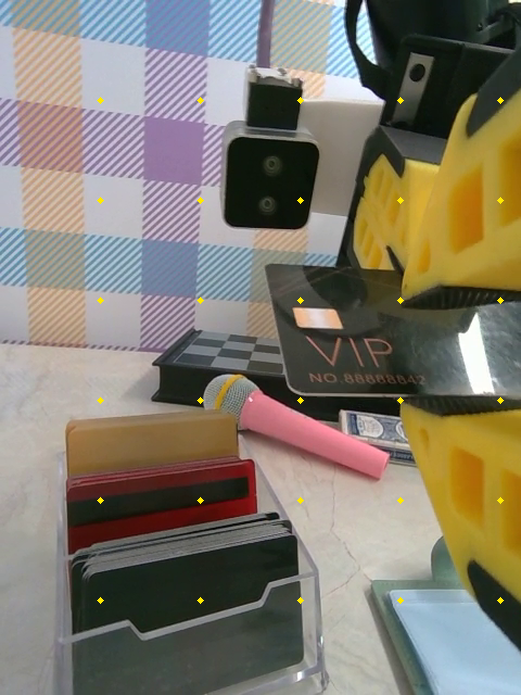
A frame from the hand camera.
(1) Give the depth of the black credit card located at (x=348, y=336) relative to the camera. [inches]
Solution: 4.0
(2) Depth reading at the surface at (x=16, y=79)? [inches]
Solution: 23.1
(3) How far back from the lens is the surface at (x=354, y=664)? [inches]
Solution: 7.5
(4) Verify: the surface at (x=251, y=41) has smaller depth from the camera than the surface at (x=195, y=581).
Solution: No.
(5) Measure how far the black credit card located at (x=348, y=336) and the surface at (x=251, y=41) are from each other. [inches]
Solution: 26.5
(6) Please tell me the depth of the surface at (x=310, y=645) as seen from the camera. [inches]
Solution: 7.8
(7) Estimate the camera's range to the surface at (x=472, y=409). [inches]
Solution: 2.7
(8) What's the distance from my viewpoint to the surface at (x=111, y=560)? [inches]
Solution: 6.4
